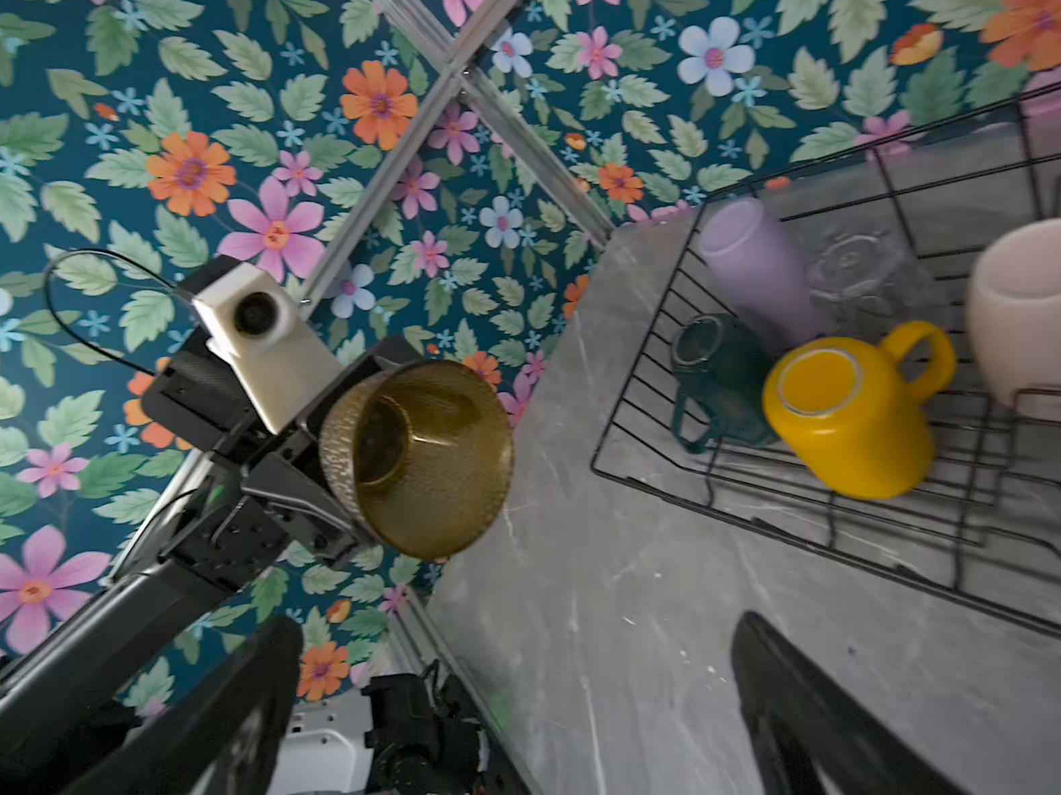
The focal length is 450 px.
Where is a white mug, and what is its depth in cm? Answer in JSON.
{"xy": [1049, 278], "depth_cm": 24.1}
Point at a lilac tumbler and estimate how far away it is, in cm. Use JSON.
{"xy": [752, 256], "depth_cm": 39.6}
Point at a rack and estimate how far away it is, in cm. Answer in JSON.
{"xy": [1004, 537], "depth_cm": 29.8}
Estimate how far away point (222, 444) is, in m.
0.291
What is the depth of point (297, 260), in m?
0.677
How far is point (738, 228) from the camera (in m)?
0.399
